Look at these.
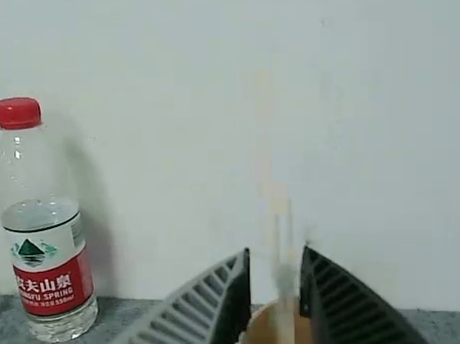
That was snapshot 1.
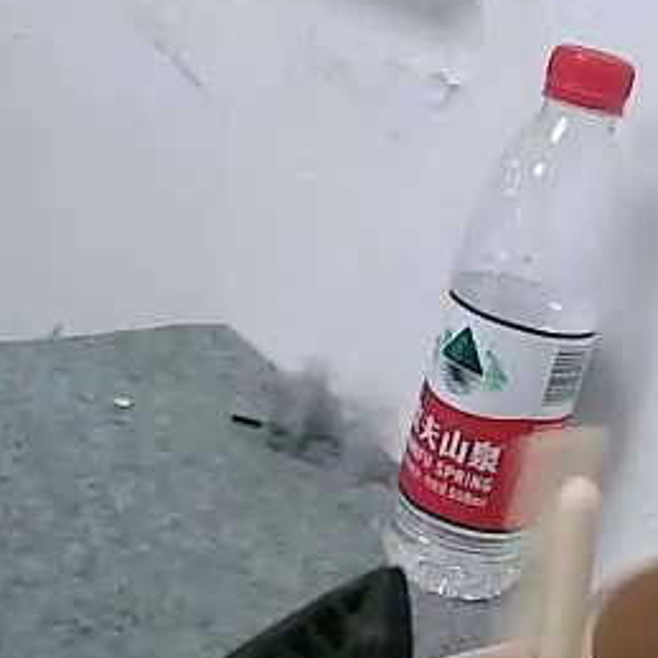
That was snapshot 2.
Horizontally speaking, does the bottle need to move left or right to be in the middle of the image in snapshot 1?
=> right
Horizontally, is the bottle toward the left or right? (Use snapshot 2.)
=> right
